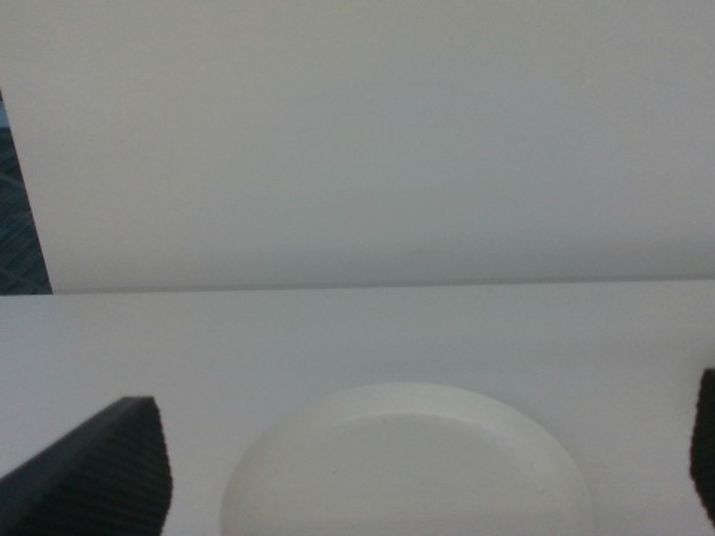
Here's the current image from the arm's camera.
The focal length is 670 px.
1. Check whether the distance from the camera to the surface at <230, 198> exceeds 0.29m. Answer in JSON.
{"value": true}
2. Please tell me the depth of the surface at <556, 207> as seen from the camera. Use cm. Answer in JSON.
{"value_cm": 63.1}
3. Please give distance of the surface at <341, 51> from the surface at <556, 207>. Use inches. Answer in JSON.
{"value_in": 9.7}
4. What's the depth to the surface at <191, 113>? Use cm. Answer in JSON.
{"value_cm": 59.0}
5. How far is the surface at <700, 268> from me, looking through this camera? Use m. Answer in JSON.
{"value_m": 0.661}
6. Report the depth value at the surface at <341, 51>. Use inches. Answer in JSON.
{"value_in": 22.3}
